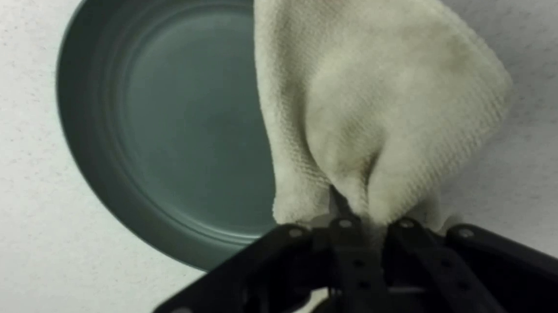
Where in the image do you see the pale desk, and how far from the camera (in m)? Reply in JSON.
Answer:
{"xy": [17, 264], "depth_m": 0.427}

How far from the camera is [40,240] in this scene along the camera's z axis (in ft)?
1.309

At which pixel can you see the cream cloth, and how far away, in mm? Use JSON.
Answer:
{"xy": [388, 84], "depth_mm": 150}

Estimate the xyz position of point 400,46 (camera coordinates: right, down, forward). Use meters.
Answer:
(0.050, -0.045, 0.147)

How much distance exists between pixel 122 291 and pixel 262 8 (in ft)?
1.244

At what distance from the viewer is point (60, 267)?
41.3cm

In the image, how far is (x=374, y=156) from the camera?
5.92 inches

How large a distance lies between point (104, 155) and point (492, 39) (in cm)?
30.0

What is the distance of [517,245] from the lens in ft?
0.365

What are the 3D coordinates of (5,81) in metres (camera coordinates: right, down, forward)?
(-0.232, -0.063, 0.310)

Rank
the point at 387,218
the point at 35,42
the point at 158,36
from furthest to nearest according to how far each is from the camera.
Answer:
the point at 35,42 > the point at 158,36 > the point at 387,218

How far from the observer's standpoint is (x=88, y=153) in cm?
29.5

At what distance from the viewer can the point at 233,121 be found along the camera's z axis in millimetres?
279

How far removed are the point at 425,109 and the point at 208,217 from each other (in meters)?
0.234

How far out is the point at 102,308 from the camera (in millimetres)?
434

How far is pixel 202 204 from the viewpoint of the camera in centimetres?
32.1

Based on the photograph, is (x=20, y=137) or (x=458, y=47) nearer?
(x=458, y=47)

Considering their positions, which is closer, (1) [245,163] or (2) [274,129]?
(2) [274,129]

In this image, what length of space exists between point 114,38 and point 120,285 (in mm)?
280

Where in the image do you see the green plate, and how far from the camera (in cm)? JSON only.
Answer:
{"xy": [193, 109], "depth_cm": 28.2}
